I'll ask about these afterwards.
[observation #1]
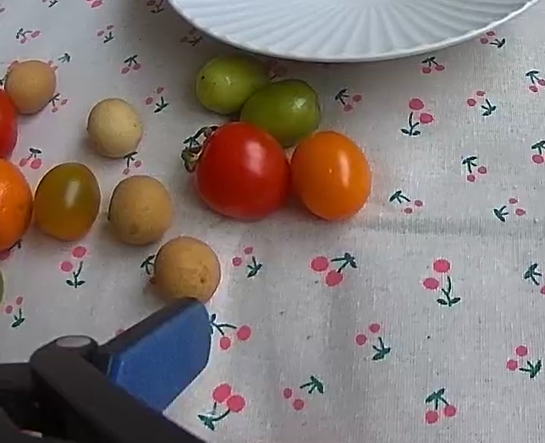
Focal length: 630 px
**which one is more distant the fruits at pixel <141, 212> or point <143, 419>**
fruits at pixel <141, 212>

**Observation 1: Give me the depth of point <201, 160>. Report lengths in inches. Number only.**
10

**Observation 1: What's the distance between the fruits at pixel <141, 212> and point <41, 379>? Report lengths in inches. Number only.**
6

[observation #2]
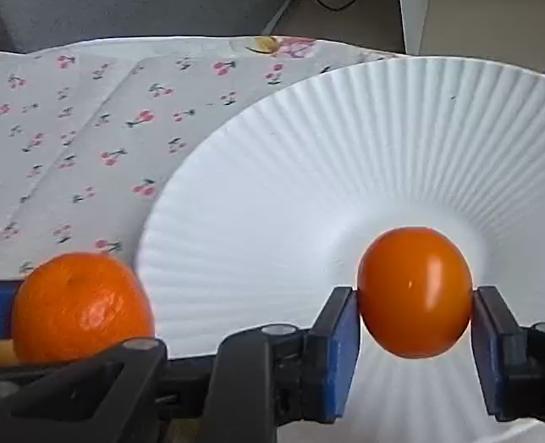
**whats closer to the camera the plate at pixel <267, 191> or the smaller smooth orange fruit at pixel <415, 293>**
smaller smooth orange fruit

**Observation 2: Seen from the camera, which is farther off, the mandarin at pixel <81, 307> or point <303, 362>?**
mandarin at pixel <81, 307>

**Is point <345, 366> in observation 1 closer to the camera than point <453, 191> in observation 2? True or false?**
True

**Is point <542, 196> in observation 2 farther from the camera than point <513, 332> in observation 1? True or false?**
True

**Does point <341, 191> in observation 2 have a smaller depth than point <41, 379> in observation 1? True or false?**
False

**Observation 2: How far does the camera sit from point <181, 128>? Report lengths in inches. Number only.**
15

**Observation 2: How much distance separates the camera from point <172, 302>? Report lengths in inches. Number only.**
10

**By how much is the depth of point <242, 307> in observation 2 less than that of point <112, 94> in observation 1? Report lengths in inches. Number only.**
2

